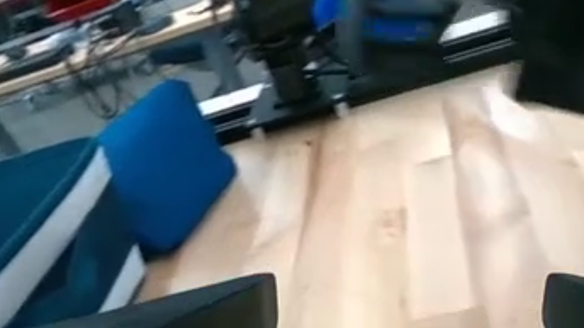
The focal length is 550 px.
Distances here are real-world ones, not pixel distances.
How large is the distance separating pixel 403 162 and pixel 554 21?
0.380 m

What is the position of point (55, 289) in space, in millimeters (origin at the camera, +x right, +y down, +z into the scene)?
(-153, 83, 377)

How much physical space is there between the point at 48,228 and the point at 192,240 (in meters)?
0.175

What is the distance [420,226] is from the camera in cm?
41.5

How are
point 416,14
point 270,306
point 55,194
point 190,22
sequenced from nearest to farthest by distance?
1. point 270,306
2. point 416,14
3. point 55,194
4. point 190,22

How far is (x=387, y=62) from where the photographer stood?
16.3 centimetres

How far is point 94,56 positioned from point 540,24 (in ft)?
6.557

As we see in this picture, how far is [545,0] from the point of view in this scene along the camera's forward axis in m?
0.130

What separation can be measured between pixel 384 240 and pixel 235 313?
35.0 centimetres

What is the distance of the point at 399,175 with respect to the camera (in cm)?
48.9

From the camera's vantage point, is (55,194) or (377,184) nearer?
(55,194)

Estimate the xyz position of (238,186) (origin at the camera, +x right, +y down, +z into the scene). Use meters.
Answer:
(-0.054, 0.024, 0.596)

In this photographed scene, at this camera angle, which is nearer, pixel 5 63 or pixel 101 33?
pixel 101 33

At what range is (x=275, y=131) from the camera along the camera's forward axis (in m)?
0.680

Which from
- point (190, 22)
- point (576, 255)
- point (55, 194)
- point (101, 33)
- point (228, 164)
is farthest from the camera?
point (101, 33)

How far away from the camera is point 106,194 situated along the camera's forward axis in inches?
18.03

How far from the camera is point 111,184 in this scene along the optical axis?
18.57 inches

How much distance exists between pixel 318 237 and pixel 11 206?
264 mm

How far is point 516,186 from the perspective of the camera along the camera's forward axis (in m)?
0.410

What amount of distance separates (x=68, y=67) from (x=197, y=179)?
5.328 ft

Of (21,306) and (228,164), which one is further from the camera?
(228,164)

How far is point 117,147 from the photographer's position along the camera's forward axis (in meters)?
0.517

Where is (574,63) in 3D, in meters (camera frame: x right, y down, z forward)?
(0.070, -0.025, 0.131)
